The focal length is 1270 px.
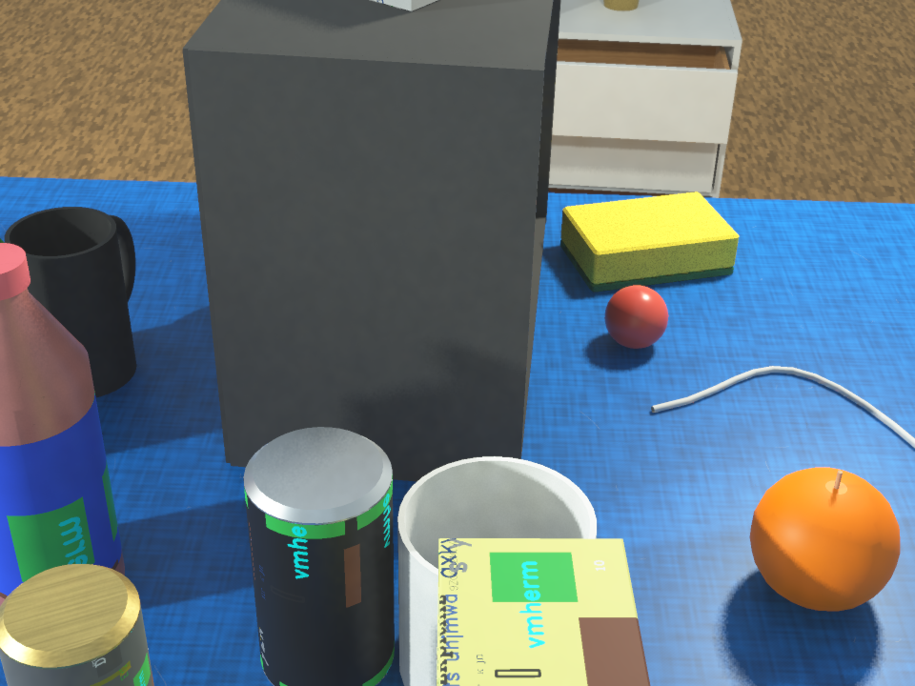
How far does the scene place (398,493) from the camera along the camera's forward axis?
738 mm

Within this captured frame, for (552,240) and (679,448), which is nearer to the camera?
(679,448)

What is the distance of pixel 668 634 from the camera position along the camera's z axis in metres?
0.65

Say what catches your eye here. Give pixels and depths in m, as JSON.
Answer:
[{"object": "mug", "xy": [84, 283], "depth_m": 0.765}, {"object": "sponge", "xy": [647, 241], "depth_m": 0.924}]

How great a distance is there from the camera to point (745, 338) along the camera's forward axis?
88.1cm

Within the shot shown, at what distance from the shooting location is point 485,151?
625 mm

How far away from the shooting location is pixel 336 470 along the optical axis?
1.849 feet

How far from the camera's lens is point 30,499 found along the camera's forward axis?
1.969 ft

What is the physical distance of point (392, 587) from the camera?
1.967ft

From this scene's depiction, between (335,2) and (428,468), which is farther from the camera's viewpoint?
(428,468)

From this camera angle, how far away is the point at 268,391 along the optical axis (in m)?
0.72

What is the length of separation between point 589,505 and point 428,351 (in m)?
0.15

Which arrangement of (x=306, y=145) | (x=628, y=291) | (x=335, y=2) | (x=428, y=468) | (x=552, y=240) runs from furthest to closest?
1. (x=552, y=240)
2. (x=628, y=291)
3. (x=428, y=468)
4. (x=335, y=2)
5. (x=306, y=145)

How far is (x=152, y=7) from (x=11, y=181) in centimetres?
336.0

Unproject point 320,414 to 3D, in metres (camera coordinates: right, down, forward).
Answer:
(-0.078, 0.041, 0.727)

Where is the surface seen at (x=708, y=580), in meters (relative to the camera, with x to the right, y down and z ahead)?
(0.135, 0.128, 0.683)

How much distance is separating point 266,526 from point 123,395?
0.30 meters

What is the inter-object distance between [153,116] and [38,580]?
3.15 metres
